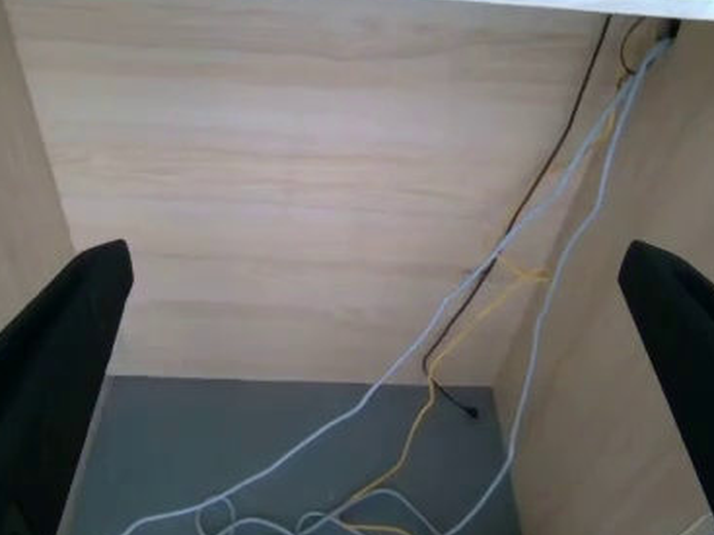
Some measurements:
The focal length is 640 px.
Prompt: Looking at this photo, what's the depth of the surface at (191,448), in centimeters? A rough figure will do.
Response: 110 centimeters

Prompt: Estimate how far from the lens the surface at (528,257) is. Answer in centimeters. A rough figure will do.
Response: 100 centimeters

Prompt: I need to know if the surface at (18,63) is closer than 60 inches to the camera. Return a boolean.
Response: True

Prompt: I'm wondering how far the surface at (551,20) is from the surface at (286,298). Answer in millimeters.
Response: 562 millimeters

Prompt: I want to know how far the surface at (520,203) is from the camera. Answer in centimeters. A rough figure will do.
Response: 94 centimeters

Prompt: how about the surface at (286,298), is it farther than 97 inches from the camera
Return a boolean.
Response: False

